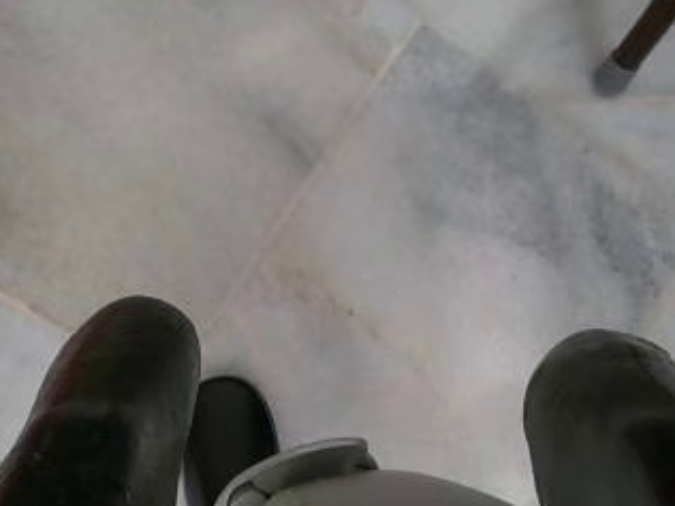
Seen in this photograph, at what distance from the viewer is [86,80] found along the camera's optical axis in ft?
2.111

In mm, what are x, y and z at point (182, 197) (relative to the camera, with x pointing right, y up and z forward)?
(-114, 39, 642)

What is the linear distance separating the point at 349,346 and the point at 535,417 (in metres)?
0.545

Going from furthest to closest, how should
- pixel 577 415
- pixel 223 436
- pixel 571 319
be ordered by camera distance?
1. pixel 571 319
2. pixel 223 436
3. pixel 577 415

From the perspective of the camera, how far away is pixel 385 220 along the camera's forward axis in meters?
0.658

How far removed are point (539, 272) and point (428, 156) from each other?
12.1cm

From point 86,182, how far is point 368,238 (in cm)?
21.0

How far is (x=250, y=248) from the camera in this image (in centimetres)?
64.4

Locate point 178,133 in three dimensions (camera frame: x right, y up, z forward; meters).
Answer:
(-0.117, 0.086, 0.647)

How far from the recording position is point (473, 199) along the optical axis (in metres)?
0.667

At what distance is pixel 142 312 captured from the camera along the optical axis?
0.102m

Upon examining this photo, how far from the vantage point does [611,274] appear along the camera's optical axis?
0.672 m

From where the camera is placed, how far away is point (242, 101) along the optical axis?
0.656 metres

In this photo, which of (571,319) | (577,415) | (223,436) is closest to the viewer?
(577,415)

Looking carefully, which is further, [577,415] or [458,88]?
[458,88]

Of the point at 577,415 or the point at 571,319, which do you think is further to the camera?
the point at 571,319

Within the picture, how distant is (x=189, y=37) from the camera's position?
656 mm

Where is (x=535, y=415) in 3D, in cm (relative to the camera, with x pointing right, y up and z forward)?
(2.3, -1.9, 10.2)

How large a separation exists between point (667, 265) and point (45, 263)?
46.6 cm

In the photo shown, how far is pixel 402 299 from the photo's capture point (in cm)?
65.3

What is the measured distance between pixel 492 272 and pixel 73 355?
1.935 ft

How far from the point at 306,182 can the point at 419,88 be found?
0.367ft

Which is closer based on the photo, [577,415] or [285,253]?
[577,415]
